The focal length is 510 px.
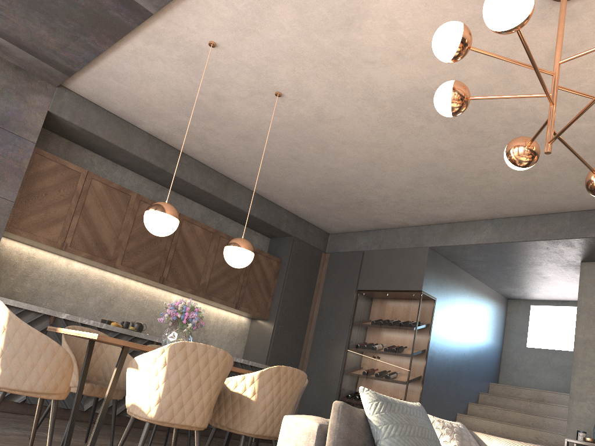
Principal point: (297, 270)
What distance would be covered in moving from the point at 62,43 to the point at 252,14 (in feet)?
5.81

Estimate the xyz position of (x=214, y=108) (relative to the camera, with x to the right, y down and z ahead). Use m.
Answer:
(-0.78, -1.51, 4.78)

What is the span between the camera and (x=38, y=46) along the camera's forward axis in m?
4.30

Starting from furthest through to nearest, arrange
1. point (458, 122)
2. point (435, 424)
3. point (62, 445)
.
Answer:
point (458, 122)
point (62, 445)
point (435, 424)

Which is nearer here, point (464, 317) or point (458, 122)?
point (458, 122)

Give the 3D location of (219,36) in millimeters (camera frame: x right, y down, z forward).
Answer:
(-568, -1709, 3759)

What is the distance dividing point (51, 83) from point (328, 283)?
4.19 metres

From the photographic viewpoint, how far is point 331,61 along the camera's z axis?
3.77m

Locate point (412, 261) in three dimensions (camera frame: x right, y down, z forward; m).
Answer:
(1.45, -0.11, 6.45)

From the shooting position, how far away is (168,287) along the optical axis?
19.5ft

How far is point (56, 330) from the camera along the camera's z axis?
3200mm

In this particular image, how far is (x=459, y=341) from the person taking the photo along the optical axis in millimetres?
6842

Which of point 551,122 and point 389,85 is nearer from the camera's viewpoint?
point 551,122

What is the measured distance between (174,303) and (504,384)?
5.51 meters

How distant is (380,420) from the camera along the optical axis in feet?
7.74

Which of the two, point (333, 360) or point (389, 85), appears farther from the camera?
point (333, 360)

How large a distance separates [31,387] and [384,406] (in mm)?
1828

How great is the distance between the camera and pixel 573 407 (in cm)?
537

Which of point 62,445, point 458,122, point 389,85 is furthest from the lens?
point 458,122

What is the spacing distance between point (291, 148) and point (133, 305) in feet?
8.47

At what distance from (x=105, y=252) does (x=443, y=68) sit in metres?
3.73

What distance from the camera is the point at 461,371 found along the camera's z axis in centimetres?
687

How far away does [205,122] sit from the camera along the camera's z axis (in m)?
5.08
